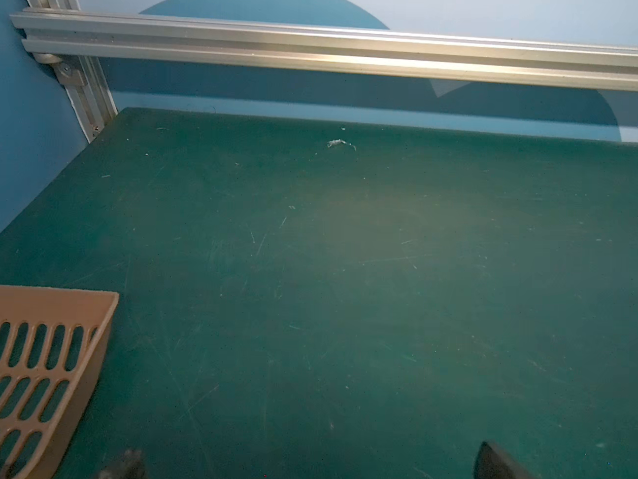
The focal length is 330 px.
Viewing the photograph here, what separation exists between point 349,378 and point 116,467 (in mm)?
124

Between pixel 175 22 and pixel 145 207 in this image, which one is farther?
pixel 175 22

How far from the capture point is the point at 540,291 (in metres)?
0.230

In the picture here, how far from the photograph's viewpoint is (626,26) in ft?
1.170

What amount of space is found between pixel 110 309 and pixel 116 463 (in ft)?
0.430

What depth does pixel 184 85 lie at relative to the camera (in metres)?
0.384

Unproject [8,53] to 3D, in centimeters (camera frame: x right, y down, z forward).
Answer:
(-29.2, -16.4, 31.2)

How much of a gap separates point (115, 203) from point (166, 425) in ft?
0.589

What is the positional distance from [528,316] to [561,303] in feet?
0.096

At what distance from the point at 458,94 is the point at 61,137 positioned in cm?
44.6

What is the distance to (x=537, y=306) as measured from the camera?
0.220 m

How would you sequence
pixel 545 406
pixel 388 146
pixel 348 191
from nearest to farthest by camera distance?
pixel 545 406
pixel 348 191
pixel 388 146

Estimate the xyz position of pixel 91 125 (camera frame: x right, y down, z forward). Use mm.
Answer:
(-265, -122, 384)

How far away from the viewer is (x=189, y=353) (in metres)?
0.180

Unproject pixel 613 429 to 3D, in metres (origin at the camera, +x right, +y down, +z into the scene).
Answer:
(0.151, 0.091, 0.169)

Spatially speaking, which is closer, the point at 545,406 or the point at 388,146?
the point at 545,406

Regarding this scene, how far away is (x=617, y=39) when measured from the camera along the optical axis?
362 mm

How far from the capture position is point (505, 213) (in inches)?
11.21

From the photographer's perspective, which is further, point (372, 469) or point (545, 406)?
point (545, 406)

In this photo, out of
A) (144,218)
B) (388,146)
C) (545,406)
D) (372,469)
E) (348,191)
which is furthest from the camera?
(388,146)

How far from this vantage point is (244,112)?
39.7cm

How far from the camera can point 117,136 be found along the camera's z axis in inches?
12.92

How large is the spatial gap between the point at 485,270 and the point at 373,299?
0.087 meters
